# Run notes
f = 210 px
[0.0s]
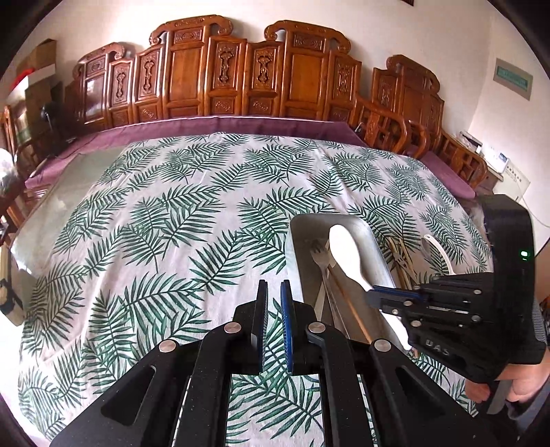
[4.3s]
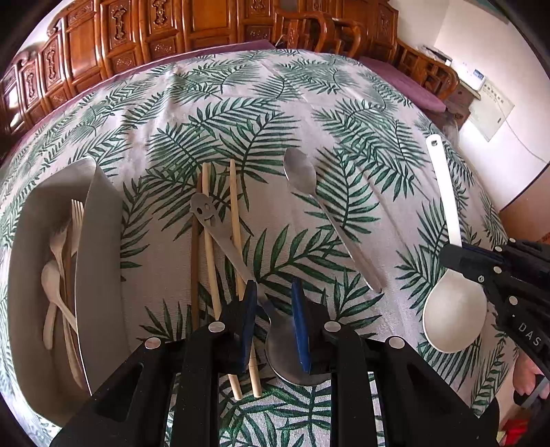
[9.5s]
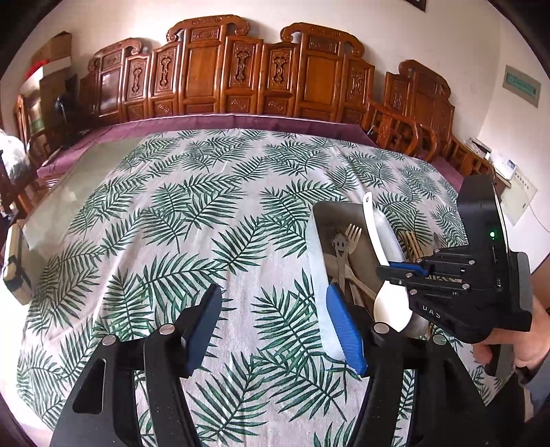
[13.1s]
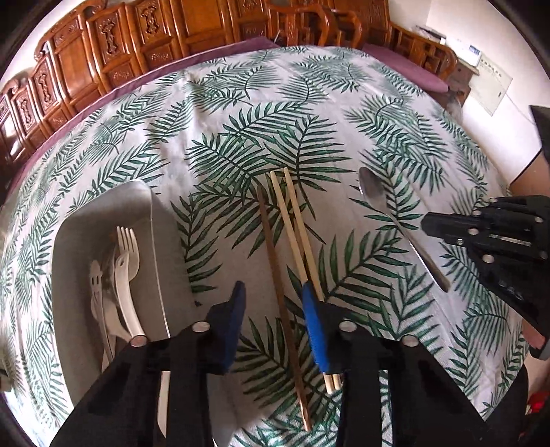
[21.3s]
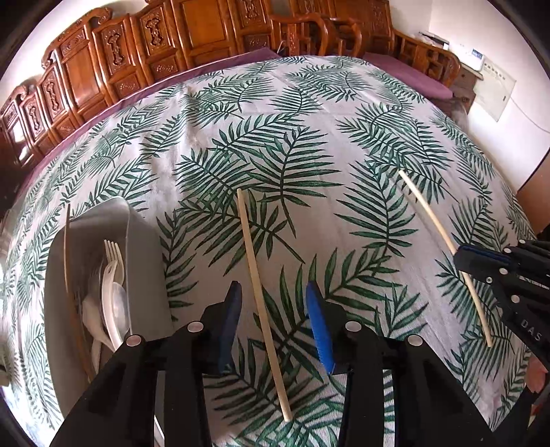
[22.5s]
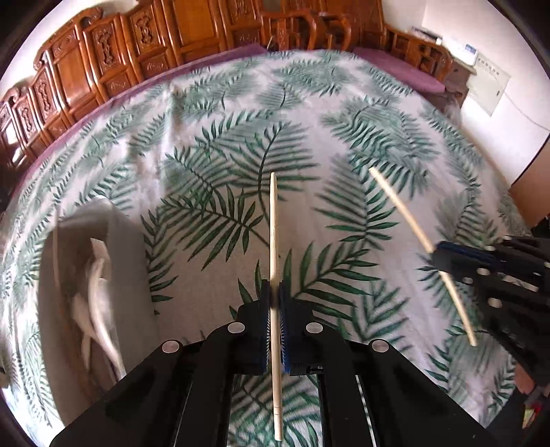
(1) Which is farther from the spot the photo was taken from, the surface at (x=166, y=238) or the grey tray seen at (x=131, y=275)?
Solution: the surface at (x=166, y=238)
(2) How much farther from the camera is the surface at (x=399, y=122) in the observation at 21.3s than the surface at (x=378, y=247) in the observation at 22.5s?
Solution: 3 inches
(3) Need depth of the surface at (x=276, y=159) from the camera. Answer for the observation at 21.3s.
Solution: 8 inches
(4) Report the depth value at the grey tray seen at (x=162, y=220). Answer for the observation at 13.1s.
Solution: 5 inches
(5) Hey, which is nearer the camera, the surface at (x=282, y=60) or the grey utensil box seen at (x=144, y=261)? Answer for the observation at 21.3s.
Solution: the grey utensil box seen at (x=144, y=261)
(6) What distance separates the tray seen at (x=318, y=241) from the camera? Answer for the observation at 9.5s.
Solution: 10 inches
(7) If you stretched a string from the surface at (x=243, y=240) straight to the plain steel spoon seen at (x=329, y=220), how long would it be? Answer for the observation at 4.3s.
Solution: 3 inches
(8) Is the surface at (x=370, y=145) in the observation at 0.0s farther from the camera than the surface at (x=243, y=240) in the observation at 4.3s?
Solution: yep
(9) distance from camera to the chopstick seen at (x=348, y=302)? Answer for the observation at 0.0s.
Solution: 10 inches
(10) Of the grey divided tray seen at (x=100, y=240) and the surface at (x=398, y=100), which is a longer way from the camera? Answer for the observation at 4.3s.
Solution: the surface at (x=398, y=100)
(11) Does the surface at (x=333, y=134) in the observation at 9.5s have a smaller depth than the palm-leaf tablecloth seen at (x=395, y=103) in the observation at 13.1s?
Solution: nope
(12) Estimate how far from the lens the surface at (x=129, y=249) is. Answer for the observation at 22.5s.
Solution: 5 inches
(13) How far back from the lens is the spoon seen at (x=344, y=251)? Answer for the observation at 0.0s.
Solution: 8 inches
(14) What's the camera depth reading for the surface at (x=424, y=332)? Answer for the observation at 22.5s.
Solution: 5 inches
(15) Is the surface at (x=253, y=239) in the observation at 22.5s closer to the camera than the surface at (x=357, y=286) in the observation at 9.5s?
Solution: yep
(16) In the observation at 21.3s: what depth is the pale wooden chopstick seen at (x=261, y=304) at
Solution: 6 inches
